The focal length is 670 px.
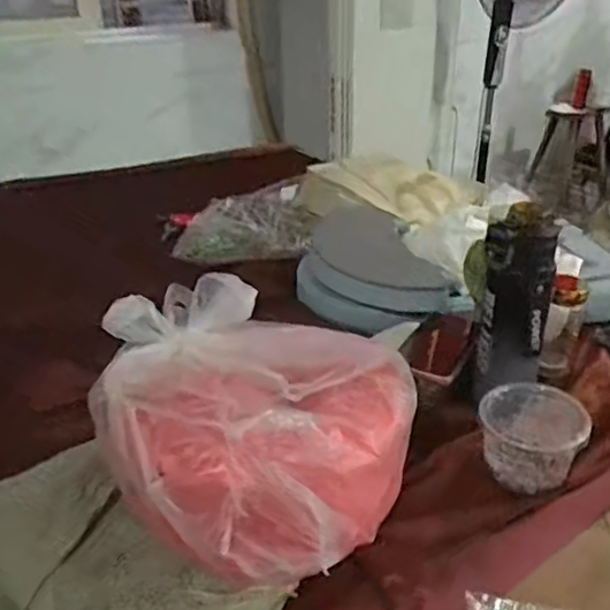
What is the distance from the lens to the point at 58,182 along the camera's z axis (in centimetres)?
118.0

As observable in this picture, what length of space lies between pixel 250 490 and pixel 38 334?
0.802 metres

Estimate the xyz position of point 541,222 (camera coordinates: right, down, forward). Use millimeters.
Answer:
(252, -87, 706)

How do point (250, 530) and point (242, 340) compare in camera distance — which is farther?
point (242, 340)

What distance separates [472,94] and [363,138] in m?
0.754

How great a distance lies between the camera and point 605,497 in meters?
0.674

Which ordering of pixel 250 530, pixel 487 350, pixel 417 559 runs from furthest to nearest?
pixel 487 350 → pixel 417 559 → pixel 250 530

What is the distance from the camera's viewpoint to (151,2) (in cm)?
242.8

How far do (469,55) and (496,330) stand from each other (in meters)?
1.996

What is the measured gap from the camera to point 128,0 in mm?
2346

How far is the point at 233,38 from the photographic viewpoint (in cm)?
245.5

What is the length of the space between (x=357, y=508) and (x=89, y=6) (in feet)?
6.811

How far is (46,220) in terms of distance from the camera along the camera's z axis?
1.188 m

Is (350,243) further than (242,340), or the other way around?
(350,243)

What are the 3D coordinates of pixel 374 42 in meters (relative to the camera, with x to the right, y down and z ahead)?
(0.208, -0.773, 2.018)

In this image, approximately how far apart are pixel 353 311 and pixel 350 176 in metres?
0.368

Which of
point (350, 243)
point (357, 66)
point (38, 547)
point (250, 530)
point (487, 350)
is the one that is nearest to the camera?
point (250, 530)

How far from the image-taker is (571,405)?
68.4 centimetres

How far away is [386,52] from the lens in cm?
207.3

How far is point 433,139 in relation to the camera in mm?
2494

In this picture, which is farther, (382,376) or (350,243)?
(350,243)

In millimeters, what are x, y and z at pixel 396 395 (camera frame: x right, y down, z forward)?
(88, 87, 635)

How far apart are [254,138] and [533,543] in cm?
194.1
